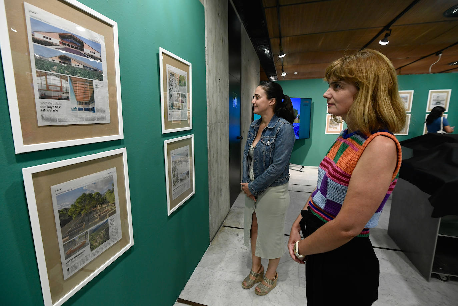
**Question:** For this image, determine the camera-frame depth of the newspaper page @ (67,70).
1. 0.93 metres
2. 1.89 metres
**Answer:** 1

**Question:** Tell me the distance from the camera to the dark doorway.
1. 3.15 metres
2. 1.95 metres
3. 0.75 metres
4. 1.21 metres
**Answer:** 1

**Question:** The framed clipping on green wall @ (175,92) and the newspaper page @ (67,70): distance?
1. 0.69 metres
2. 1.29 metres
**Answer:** 1

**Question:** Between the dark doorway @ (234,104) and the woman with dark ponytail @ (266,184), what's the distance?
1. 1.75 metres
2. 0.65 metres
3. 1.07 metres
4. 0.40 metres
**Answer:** 1

